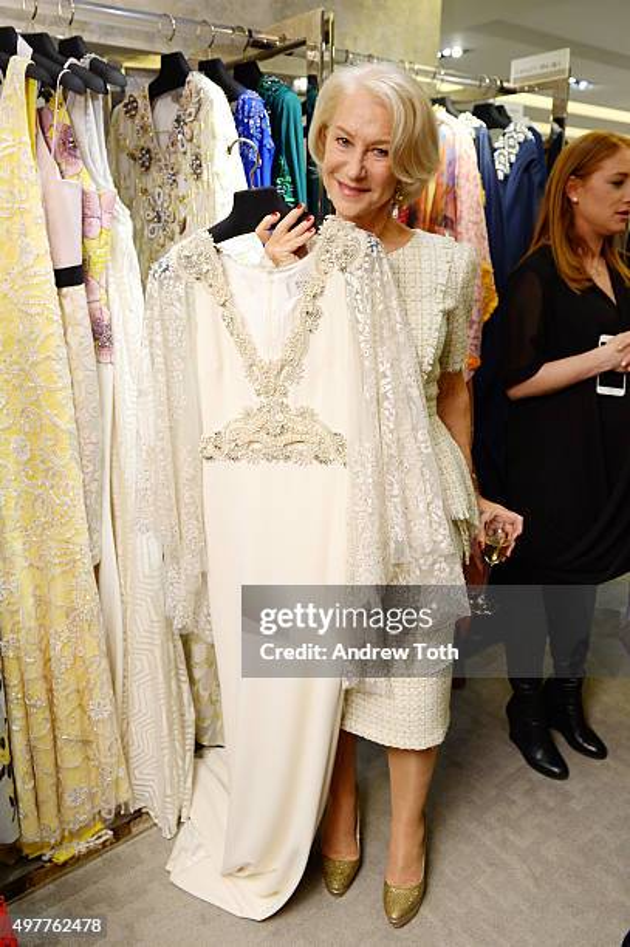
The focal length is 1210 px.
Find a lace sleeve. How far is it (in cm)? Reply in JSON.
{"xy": [393, 441], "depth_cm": 217.4}
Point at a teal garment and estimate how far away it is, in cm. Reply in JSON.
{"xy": [285, 140], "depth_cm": 276.5}
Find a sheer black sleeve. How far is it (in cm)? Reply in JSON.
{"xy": [523, 328], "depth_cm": 280.7}
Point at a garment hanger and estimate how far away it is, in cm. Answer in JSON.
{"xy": [249, 205], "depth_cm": 221.1}
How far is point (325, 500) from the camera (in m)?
2.234
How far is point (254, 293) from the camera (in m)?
2.201
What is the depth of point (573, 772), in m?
2.975
